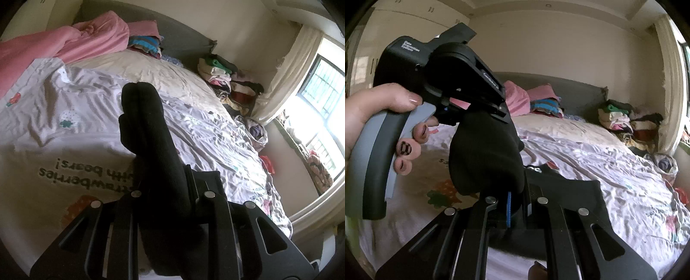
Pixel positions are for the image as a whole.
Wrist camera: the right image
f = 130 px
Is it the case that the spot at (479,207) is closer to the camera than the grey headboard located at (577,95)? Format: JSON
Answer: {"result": true}
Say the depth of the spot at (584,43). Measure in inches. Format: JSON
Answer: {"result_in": 64.4}
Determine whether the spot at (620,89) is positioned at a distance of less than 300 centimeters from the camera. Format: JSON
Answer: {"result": true}
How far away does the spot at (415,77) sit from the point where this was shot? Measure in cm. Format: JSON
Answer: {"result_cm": 6.6}
